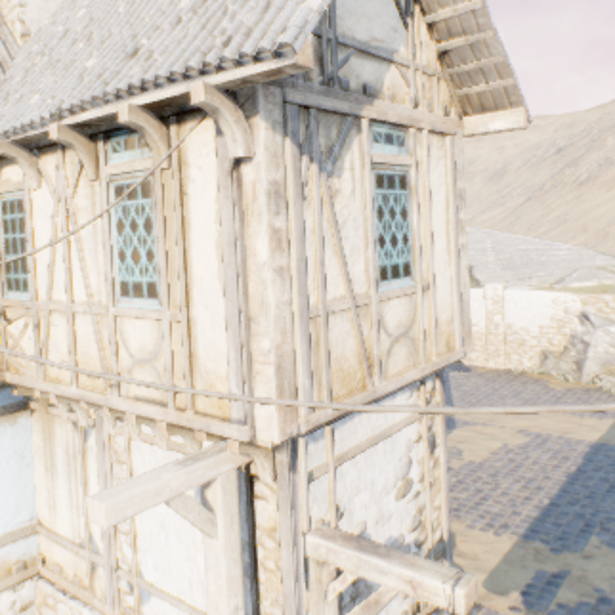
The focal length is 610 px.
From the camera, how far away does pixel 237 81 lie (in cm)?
447

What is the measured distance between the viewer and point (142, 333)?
6.08 m

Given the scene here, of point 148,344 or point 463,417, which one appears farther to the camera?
point 463,417

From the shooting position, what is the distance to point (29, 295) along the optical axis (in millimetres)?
7370

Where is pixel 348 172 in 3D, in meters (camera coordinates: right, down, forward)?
(0.40, -1.35, 5.94)

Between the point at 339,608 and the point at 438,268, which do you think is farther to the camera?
the point at 438,268

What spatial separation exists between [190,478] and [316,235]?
2.41 m

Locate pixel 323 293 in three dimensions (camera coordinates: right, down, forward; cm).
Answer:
(14, -16, 563)

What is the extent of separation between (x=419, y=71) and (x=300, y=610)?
596 centimetres

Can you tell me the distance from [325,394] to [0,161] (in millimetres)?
5137

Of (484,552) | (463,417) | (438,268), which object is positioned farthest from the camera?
(463,417)

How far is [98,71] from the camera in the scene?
19.5 feet

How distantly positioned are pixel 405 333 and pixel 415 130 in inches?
91.1

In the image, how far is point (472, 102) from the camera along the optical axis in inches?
317

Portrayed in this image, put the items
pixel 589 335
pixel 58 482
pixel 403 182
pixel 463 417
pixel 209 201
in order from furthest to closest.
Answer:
pixel 589 335
pixel 463 417
pixel 58 482
pixel 403 182
pixel 209 201

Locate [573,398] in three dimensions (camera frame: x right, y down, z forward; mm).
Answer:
(8336, 2734, 19977)

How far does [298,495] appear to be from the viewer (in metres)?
5.87

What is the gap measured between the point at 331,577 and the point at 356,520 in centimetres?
87

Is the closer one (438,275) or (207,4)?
(207,4)

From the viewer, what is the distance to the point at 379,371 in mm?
6453

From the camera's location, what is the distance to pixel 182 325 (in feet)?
18.5

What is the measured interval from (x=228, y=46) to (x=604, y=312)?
67.0 feet

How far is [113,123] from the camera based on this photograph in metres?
5.87
